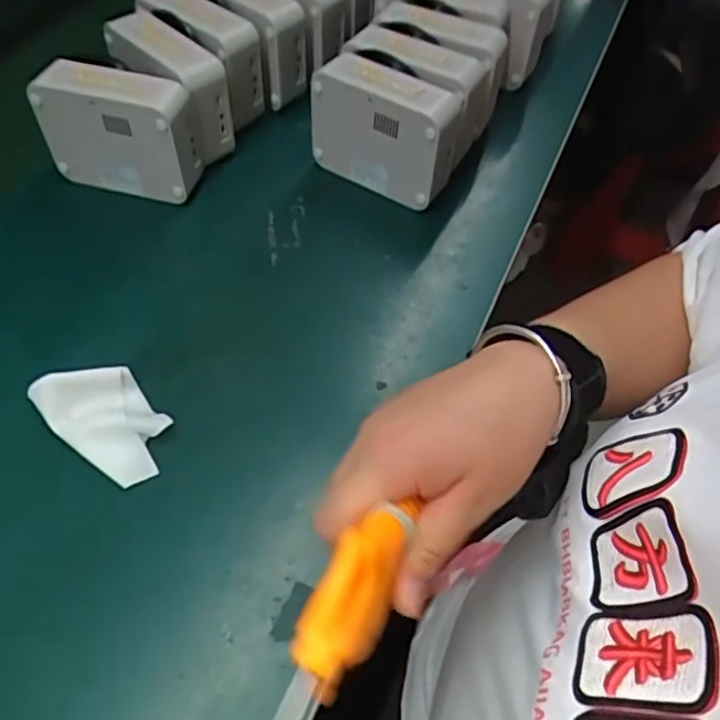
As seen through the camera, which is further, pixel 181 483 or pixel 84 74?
pixel 84 74

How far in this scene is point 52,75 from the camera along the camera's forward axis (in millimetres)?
513

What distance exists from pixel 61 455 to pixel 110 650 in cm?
13.5

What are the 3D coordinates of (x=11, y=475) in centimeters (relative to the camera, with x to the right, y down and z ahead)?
(-23.0, 7.6, 42.2)

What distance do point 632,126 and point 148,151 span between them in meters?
0.684

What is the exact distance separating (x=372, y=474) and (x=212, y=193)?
39.7 centimetres

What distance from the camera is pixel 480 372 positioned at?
30.7 cm

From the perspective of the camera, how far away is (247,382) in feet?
1.671

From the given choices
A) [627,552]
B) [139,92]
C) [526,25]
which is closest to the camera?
[627,552]

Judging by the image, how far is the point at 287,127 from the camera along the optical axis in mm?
636

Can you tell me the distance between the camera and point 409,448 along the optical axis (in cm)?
28.1

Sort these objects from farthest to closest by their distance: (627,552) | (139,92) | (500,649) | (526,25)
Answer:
(526,25) > (139,92) > (500,649) > (627,552)

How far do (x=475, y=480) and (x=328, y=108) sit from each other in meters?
0.388

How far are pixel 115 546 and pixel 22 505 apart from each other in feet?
0.222

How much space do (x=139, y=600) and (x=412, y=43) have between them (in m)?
0.497

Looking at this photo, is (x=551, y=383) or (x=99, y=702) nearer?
(x=551, y=383)

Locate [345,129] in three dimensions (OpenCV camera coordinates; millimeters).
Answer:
(-13, -197, 548)

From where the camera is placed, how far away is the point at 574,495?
0.316 metres

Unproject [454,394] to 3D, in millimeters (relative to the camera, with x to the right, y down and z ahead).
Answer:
(44, 16, 296)

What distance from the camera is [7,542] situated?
0.402m

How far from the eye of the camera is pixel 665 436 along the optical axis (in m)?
0.285

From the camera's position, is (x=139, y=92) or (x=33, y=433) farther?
(x=139, y=92)

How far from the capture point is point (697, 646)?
0.230 meters
